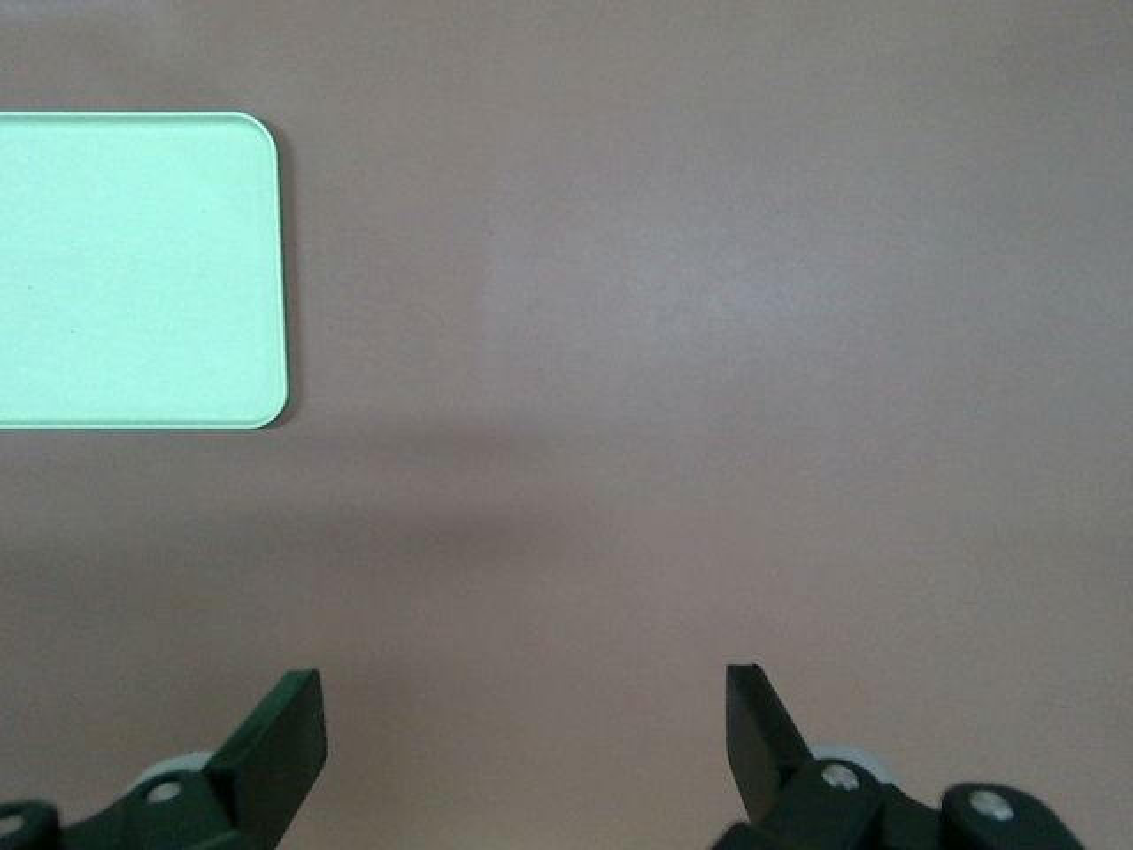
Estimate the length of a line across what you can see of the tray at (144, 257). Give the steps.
Real size: about 26.7 cm
Edge pixels: (143, 114), (143, 427)
Apparent size = 427 - 114 = 313 px
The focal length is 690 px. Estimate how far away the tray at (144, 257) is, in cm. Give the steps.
Depth = focal length * real size / apparent size = 690 * 26.7 / 313 = 58.9 cm
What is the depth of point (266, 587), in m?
0.621
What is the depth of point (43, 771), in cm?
64.4
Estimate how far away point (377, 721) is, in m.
0.633
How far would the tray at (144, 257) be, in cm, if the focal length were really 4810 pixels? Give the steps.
Depth = focal length * real size / apparent size = 4810 * 26.7 / 313 = 410.3 cm
